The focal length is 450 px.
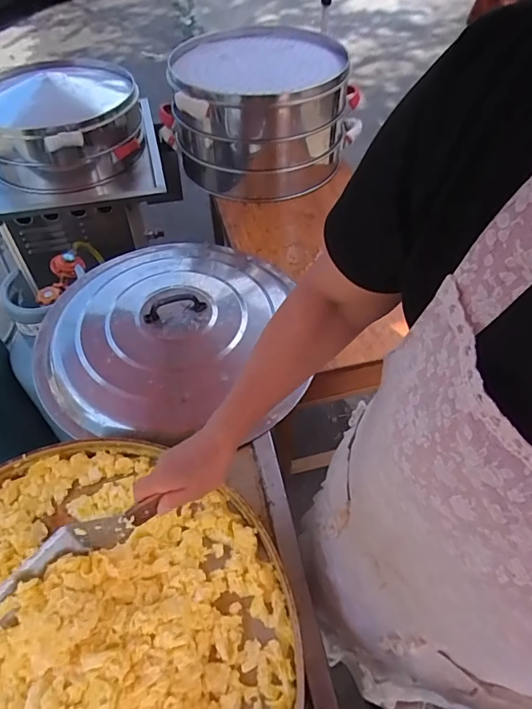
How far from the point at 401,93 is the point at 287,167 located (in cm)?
155.0

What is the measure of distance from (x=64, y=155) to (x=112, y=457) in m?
0.89

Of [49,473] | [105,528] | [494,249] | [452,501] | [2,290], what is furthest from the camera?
[2,290]

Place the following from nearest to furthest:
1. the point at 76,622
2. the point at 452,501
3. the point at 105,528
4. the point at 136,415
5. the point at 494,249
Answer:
the point at 494,249, the point at 452,501, the point at 76,622, the point at 105,528, the point at 136,415

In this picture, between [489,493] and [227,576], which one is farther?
[227,576]

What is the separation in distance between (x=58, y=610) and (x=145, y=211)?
1.46m

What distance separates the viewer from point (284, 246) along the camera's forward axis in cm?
111.0

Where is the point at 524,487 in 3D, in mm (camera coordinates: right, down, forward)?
(123, 63, 226)

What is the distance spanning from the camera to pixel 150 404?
32.47 inches

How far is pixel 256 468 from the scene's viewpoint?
0.76m

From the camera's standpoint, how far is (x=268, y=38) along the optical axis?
119.3 centimetres

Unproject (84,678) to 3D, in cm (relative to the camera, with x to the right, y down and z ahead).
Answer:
(-19.5, 34.5, 49.8)

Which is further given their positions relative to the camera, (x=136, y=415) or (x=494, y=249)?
(x=136, y=415)

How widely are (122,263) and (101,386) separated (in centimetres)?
31.5

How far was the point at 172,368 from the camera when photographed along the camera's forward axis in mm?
858

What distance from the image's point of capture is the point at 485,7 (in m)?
1.10

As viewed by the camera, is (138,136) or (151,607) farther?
(138,136)

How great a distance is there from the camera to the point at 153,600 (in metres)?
0.57

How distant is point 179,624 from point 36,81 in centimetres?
134.2

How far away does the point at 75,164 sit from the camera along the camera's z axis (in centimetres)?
125.0

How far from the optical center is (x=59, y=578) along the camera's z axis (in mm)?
524

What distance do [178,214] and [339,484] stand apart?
4.975 feet

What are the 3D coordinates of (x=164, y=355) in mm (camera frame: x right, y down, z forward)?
(-194, 0, 861)
